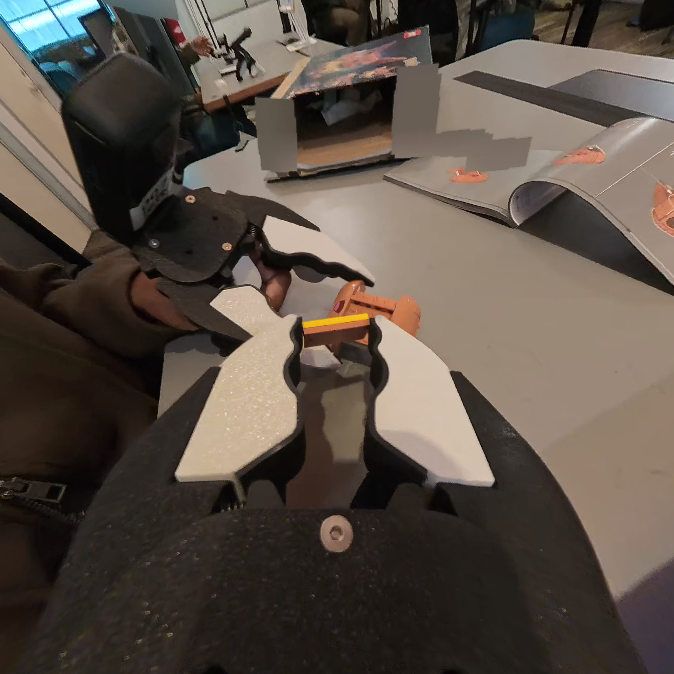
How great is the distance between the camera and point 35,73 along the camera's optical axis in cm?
261.2

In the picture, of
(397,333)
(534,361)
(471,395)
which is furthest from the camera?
(534,361)

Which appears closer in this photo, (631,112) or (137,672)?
(137,672)

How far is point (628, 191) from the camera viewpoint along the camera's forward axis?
0.218 meters

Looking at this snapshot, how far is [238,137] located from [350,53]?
1263mm

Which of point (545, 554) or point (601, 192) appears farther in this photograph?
point (601, 192)

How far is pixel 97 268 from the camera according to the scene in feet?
0.806

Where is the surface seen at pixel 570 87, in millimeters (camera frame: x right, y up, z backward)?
(349, 374, -423)

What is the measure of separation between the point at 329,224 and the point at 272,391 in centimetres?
31.2

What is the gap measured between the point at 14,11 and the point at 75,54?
54.8 centimetres

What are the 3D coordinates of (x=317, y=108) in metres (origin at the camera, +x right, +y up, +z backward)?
(-0.039, 0.449, -0.555)

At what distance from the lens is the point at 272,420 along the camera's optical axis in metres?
0.075

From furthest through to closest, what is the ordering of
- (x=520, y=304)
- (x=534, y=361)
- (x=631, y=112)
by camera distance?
(x=631, y=112), (x=520, y=304), (x=534, y=361)

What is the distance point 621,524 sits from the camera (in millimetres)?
142

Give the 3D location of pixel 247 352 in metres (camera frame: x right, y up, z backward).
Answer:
(-0.032, -0.006, -0.100)

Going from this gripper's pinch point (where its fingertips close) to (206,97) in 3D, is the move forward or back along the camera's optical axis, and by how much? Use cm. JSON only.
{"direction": "forward", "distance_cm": 127.9}

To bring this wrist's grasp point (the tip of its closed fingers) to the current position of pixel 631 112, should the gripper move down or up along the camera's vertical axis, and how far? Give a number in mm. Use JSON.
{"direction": "up", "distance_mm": 269}

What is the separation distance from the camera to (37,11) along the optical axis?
130.85 inches

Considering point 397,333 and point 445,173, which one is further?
point 445,173

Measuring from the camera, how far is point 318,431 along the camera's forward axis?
8.02 inches

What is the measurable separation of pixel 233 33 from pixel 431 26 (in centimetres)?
495.0

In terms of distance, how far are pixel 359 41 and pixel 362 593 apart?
164.36 inches

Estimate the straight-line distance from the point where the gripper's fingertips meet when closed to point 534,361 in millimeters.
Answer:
152

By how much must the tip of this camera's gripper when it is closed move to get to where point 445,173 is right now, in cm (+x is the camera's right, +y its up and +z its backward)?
(13.6, 19.6, -21.0)

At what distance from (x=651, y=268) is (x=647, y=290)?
0.025 metres

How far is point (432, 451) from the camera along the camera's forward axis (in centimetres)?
6.8

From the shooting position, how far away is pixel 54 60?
338.4cm
